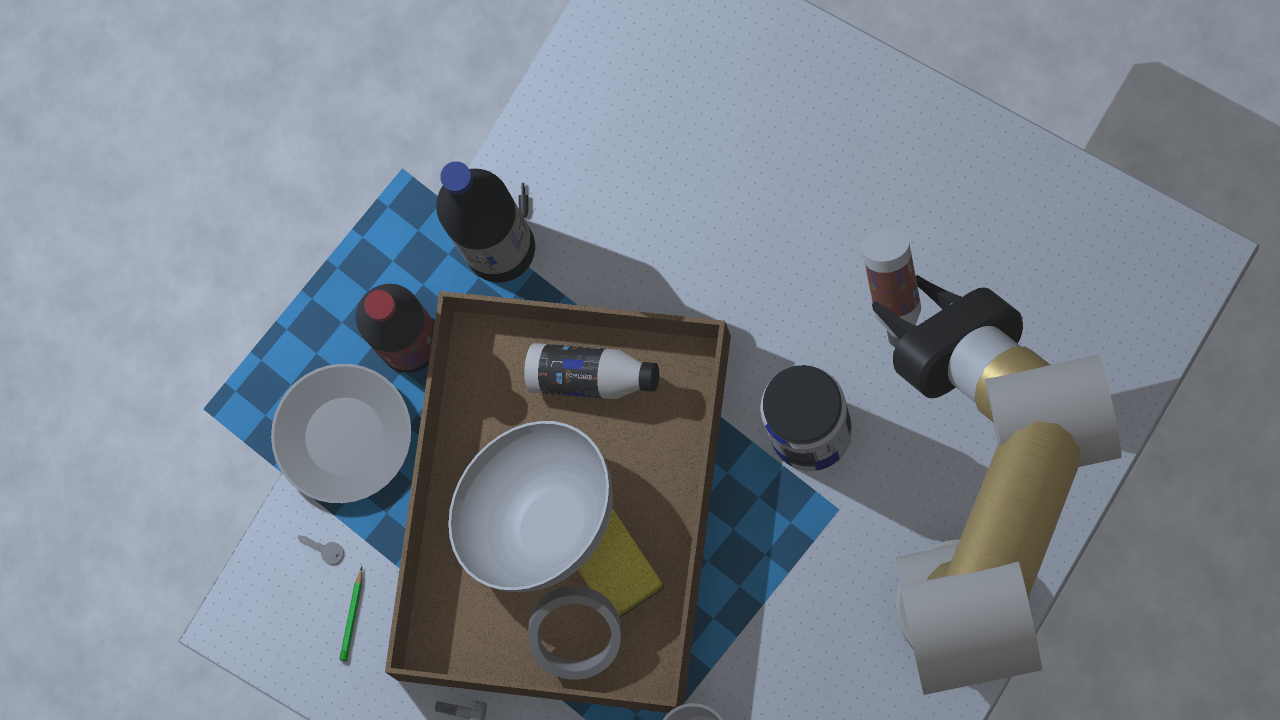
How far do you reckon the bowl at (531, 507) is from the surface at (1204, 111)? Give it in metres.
1.28
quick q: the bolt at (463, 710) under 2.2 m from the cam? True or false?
false
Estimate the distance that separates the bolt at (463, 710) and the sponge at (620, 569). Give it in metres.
0.22
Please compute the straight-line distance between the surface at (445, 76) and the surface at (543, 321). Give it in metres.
1.00
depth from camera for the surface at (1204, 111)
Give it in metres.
4.59
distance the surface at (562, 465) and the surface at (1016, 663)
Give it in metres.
0.69
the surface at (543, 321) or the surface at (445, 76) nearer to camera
surface at (543, 321)
